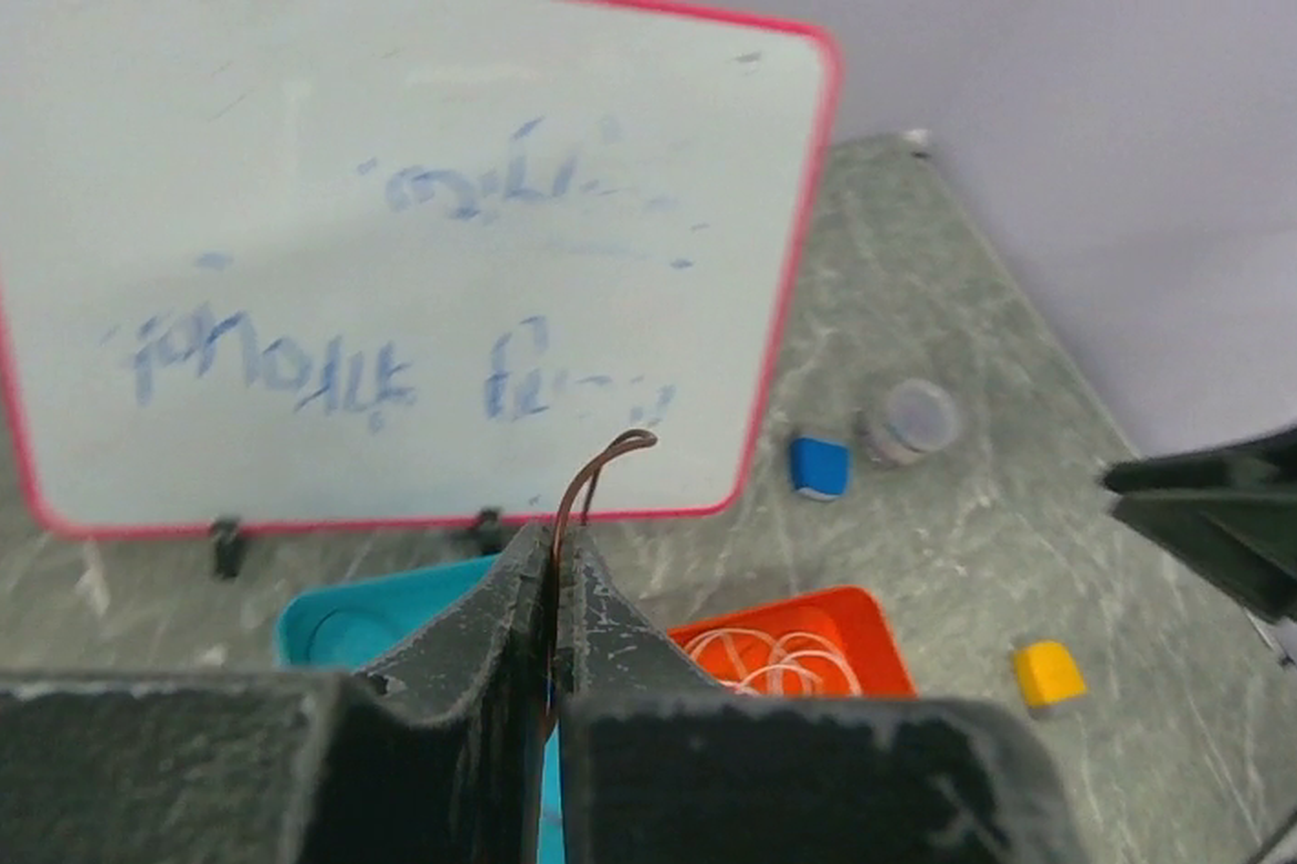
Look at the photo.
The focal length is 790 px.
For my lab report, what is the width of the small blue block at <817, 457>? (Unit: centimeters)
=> 4.8 centimeters
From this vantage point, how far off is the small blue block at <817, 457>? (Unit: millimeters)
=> 603 millimeters
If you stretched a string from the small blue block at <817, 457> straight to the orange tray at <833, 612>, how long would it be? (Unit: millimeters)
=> 120 millimeters
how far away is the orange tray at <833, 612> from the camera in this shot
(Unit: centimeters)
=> 55.0 centimeters
